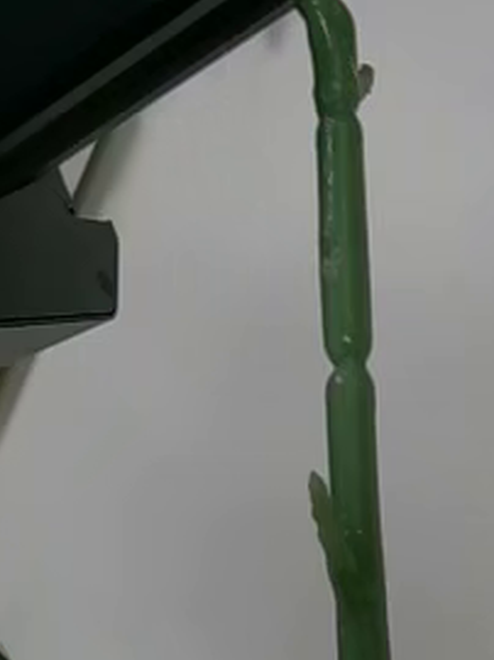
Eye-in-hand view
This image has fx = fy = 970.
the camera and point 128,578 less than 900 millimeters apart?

yes

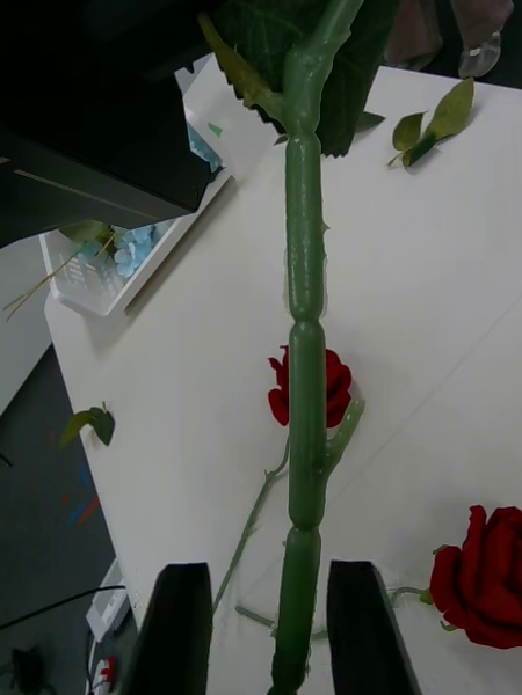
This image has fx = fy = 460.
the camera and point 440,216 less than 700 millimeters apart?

yes

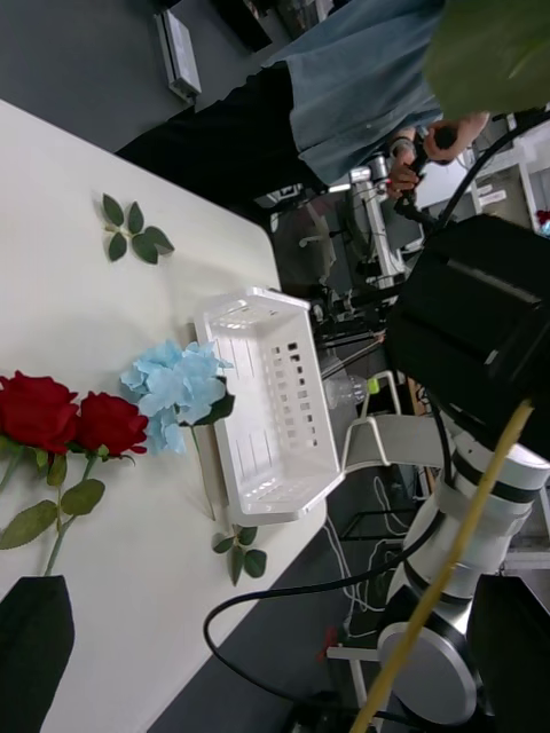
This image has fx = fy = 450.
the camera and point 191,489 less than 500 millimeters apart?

no

